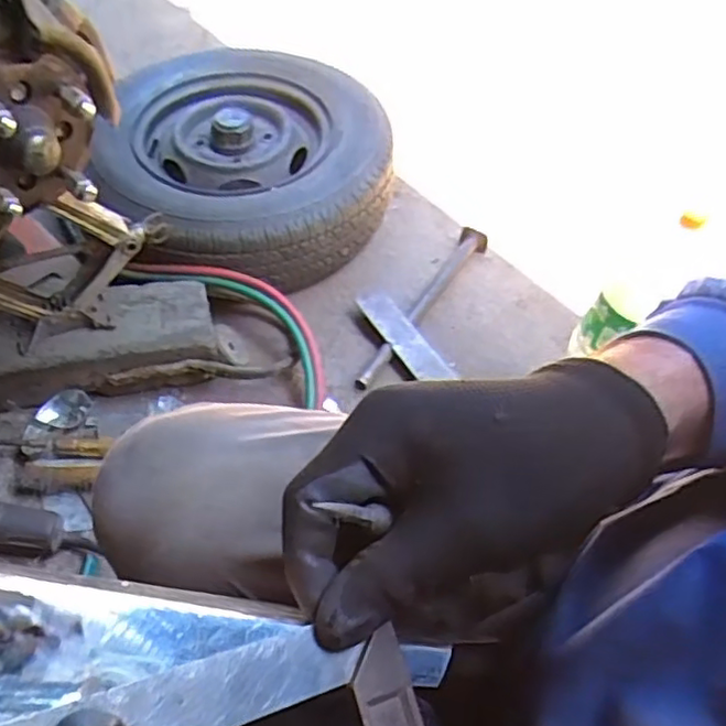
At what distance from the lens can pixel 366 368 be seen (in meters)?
1.067

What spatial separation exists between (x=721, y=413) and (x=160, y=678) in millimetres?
244

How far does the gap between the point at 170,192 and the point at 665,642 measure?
38.23 inches

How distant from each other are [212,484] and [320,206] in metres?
0.797

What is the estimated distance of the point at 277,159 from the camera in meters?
1.168

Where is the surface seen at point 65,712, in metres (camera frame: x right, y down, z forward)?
(-0.092, 0.108, 0.188)

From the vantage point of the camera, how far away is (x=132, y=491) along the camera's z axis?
0.339 meters

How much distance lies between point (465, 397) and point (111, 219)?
707mm

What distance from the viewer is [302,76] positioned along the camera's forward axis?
1292mm

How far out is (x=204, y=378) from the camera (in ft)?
3.214

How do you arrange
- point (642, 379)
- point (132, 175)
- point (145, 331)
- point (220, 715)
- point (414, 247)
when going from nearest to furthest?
point (220, 715)
point (642, 379)
point (145, 331)
point (132, 175)
point (414, 247)

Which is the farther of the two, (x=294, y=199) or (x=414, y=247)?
(x=414, y=247)

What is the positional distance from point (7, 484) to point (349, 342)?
1.839 feet

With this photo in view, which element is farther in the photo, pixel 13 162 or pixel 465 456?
pixel 13 162

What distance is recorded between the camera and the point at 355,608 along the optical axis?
25.3 cm

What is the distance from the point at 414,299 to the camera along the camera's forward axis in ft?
3.858

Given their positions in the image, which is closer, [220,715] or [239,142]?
[220,715]

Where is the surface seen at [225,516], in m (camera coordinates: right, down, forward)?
(-0.071, 0.079, 0.338)

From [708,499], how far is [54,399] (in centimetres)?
82.6

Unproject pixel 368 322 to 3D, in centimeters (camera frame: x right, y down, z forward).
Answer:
(0.1, -6.0, 112.3)

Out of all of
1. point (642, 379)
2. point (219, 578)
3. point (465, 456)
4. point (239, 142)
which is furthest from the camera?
point (239, 142)

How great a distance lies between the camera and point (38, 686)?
0.615 feet

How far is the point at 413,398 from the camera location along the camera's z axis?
26.9 cm
